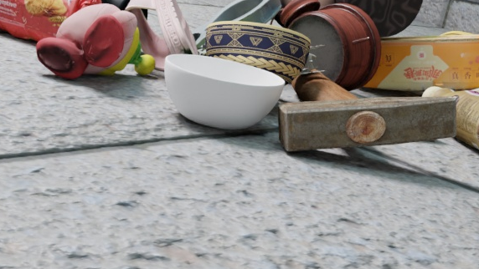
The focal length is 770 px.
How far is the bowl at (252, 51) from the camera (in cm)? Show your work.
Edges: (206, 28), (307, 62)
Physical span ≈ 11.3 cm
Span in the image = √((307 − 206)² + (62 − 28)²) = 107 px
Depth = focal length × physical span ÷ span in the image = 770 × 11.3 ÷ 107 = 81.3 cm
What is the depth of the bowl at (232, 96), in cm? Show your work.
Edges: (163, 70), (281, 94)
Physical span ≈ 11.3 cm
Span in the image = √((281 − 163)² + (94 − 70)²) = 120 px
Depth = focal length × physical span ÷ span in the image = 770 × 11.3 ÷ 120 = 72.5 cm
